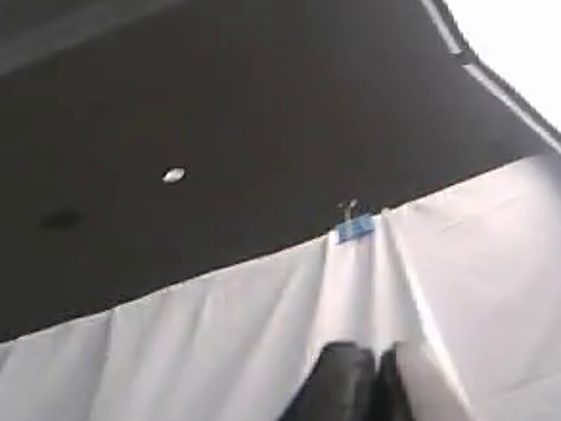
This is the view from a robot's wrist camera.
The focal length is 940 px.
Operator: Could you check which is nearer to the camera, the spot at [381, 330] or the spot at [318, 2]?
Robot: spot at [381, 330]
Operator: Could you estimate how far the dark ceiling seen at [136, 64] is from the camera in metres? No need to be exact. Just the number.
Robot: 3.4
Operator: What's the length of the vector from the spot at [223, 29] to the dark ceiling seen at [136, 64] in metres? No need to be exact. Just the number.
Robot: 0.3
